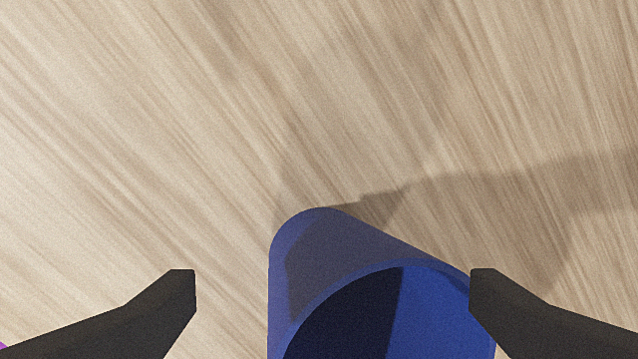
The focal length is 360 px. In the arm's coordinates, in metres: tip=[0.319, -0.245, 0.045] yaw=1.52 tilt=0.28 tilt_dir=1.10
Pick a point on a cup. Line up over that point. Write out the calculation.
Cup: pixel (370, 302)
Spot straight below the gripper: (329, 284)
Error right in the picture ≈ 0.044 m
Error up in the picture ≈ -0.054 m
Picture right, in the arm's axes = (cos(yaw), sin(yaw)) = (cos(1.52), sin(1.52)) = (0.051, 0.999)
Picture up, in the arm's axes = (-sin(yaw), cos(yaw)) = (-0.999, 0.051)
Move = error right × picture right + error up × picture up = 0.044 × (0.051, 0.999) + (-0.054) × (-0.999, 0.051) = (0.056, 0.041) m
Target = tip + move = (0.319, -0.245) + (0.056, 0.041) = (0.375, -0.204) m
Length of the move = √(0.056² + 0.041²) = 0.069 m
Lined up already (within 0.02 m)? 0.069 ≥ 0.02, so no
